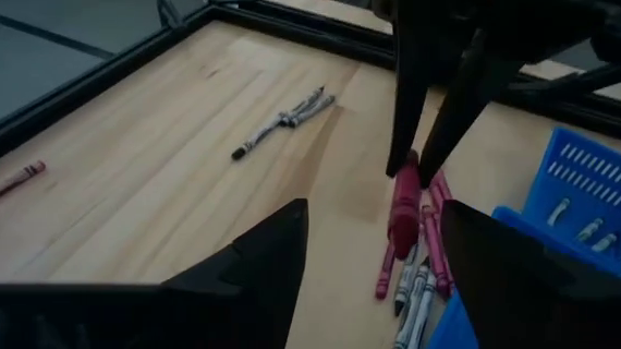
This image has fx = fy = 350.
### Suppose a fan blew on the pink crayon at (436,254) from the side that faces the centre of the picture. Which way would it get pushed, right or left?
right

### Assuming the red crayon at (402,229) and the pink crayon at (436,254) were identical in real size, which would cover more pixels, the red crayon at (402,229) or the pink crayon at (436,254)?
the red crayon

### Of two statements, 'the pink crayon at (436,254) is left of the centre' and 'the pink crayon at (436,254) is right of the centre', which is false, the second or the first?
the first

